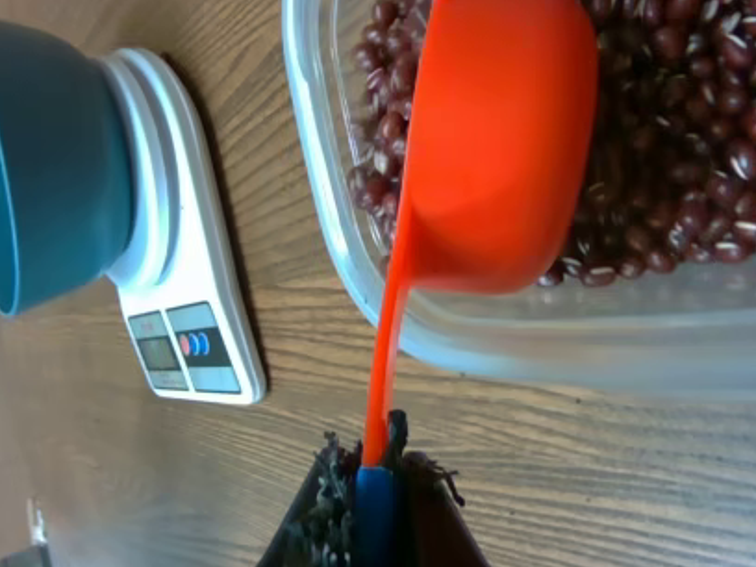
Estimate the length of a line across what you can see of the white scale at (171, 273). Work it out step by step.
Real span ≈ 21.3 cm
Edges: (117, 50), (205, 401)
Span in pixels = sqrt((205 - 117)^2 + (401 - 50)^2) = 362 px
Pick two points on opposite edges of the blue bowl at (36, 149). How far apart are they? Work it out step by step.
Real span ≈ 13.7 cm
Edges: (4, 23), (71, 289)
Span in pixels = sqrt((71 - 4)^2 + (289 - 23)^2) = 274 px
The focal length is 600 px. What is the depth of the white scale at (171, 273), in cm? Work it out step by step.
Depth = focal length * real span / span in pixels = 600 * 21.3 / 362 = 35.3 cm
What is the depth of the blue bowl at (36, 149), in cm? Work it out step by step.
Depth = focal length * real span / span in pixels = 600 * 13.7 / 274 = 30.0 cm
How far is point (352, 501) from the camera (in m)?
0.073
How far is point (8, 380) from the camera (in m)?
0.987
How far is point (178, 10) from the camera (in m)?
0.342
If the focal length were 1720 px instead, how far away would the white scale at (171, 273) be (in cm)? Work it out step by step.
Depth = focal length * real span / span in pixels = 1720 * 21.3 / 362 = 101.2 cm
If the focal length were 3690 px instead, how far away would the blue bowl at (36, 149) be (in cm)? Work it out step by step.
Depth = focal length * real span / span in pixels = 3690 * 13.7 / 274 = 184.5 cm
